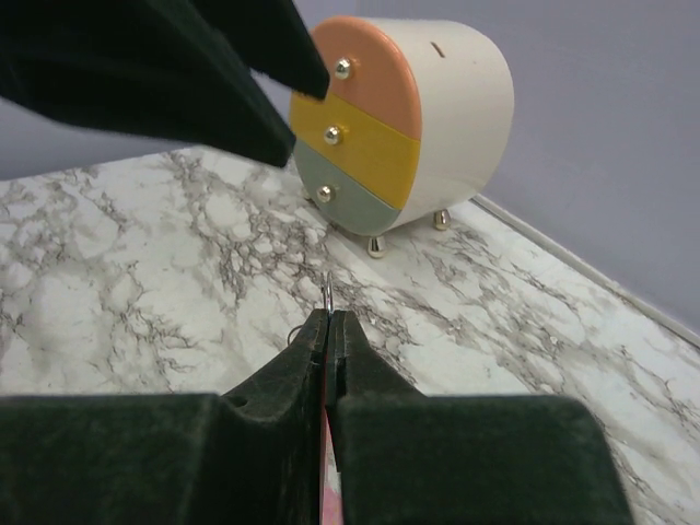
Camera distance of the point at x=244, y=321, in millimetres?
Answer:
446 mm.
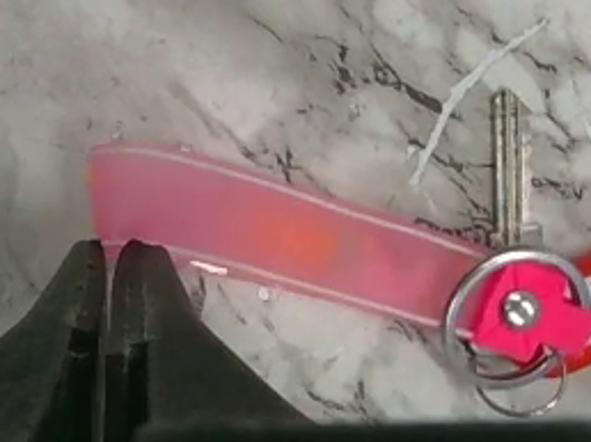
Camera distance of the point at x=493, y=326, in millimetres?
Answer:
184 mm.
